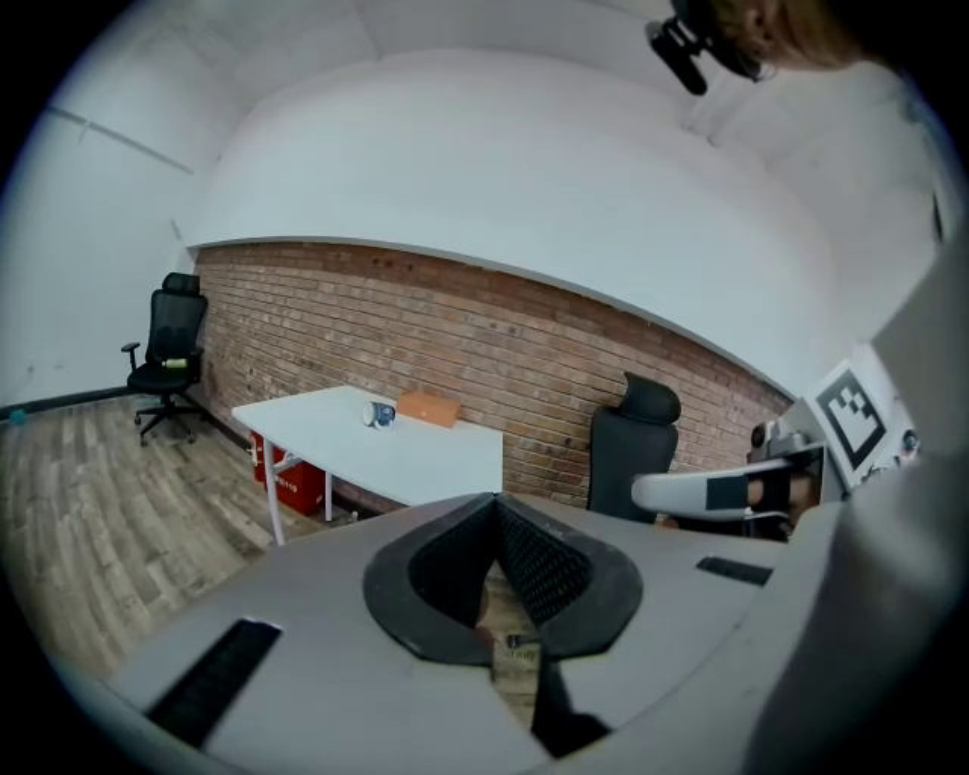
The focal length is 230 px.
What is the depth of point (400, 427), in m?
0.753
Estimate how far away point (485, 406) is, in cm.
99.0
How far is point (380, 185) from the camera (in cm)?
77.4
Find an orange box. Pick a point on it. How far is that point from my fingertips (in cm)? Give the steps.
Where the fingertips would meet: at (502, 490), depth ≈ 11.0 cm
Orange box: at (426, 407), depth ≈ 86.4 cm
Ahead = object depth - fingertip depth = 86.4 - 11.0 = 75.4 cm
Right of the fingertips ≈ -24.4 cm
Down from the fingertips ≈ 3.5 cm
Total distance = √(ahead² + right² + down²) = √(75.4² + (-24.4)² + 3.5²) = 79.3 cm
